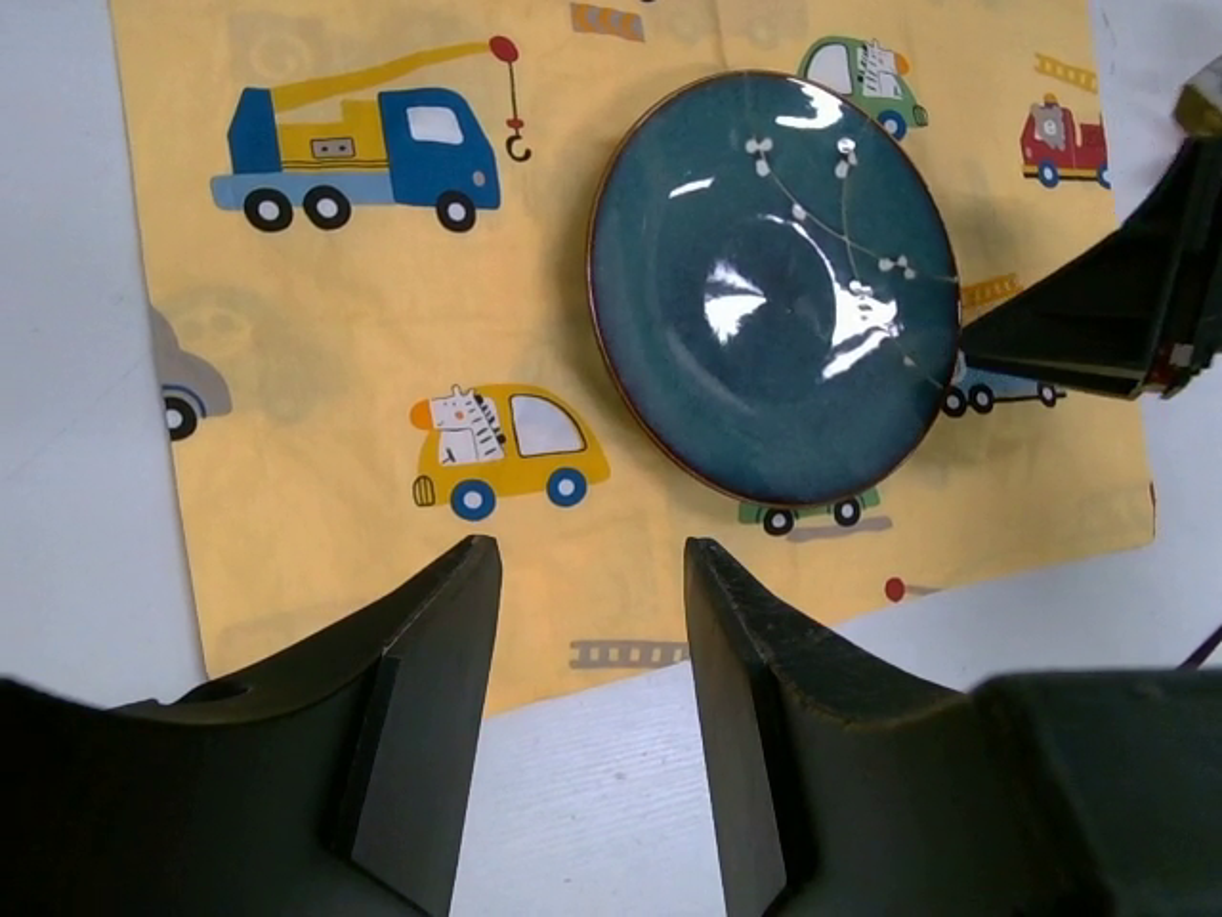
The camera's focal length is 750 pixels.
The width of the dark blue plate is 21.2 cm.
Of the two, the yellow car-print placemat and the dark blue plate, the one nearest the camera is the yellow car-print placemat.
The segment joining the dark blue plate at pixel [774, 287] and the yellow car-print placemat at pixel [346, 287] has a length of 20.8 cm.
